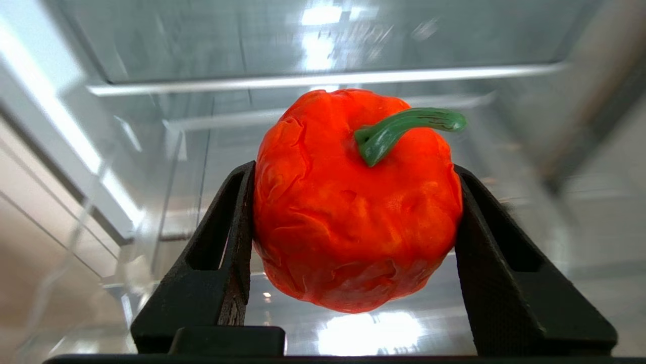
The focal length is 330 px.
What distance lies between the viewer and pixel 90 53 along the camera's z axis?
0.262 m

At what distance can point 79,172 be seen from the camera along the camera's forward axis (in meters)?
0.341

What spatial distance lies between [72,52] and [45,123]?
79 mm

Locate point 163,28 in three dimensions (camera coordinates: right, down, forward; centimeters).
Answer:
(-12.1, -11.6, 25.0)

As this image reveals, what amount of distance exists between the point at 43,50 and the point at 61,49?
0.015m

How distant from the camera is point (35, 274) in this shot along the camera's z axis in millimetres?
521

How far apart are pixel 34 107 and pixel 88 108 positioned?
0.124ft

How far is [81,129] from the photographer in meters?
0.313

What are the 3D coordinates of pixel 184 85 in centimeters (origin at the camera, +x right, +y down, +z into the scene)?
(-12.1, -8.4, 28.8)

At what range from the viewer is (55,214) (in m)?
0.414

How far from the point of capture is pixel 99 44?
257mm

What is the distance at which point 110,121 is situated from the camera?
1.044 ft

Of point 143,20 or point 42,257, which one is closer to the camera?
point 143,20

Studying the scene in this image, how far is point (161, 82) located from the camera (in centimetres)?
28.5

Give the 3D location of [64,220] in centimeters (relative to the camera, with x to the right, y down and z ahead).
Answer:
(-33.2, 5.2, 42.3)

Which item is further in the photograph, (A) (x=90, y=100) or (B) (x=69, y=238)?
(B) (x=69, y=238)

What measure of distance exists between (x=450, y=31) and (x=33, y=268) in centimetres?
65.5

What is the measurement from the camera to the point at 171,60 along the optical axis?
270 millimetres

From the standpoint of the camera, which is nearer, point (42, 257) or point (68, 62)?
point (68, 62)

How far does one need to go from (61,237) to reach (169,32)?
0.366 meters

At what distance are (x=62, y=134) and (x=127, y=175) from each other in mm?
79
